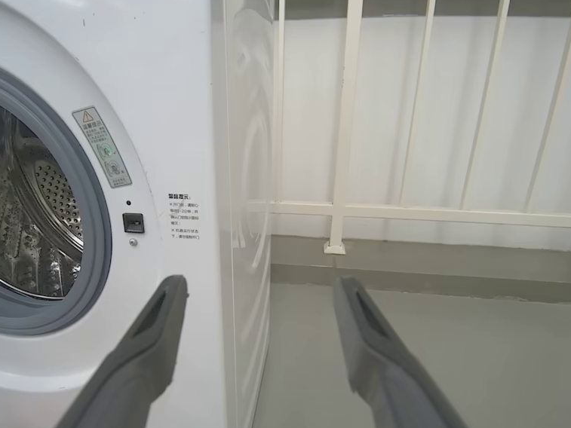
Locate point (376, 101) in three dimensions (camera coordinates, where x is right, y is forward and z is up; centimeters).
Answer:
(30.0, 134.7, 38.0)

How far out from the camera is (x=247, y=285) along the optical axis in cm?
54.0

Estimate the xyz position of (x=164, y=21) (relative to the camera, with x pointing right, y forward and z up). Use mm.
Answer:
(-103, 320, 162)

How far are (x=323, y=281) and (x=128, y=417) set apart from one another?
4.005 feet

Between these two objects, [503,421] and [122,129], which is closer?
[122,129]

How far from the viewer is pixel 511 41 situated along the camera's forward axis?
4.140ft

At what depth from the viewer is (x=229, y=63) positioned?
37.6 centimetres

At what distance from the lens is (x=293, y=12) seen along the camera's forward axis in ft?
4.148

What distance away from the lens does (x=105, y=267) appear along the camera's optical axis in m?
0.415

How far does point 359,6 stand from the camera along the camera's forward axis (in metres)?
1.126

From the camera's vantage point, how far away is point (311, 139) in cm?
135.7

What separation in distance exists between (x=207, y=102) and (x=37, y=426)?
0.529 meters

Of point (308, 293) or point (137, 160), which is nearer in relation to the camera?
point (137, 160)

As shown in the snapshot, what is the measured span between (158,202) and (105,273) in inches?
5.21

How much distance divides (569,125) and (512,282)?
0.579 m

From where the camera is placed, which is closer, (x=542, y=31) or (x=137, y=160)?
(x=137, y=160)

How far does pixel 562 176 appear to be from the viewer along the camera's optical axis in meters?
1.387

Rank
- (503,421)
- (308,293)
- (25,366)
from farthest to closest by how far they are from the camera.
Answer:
(308,293) → (503,421) → (25,366)

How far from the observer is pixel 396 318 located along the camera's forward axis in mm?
1103

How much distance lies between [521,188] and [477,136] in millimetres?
269

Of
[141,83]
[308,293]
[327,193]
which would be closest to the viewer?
[141,83]

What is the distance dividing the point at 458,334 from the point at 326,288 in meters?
0.408

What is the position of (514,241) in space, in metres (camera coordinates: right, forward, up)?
(0.854, 1.466, -0.107)
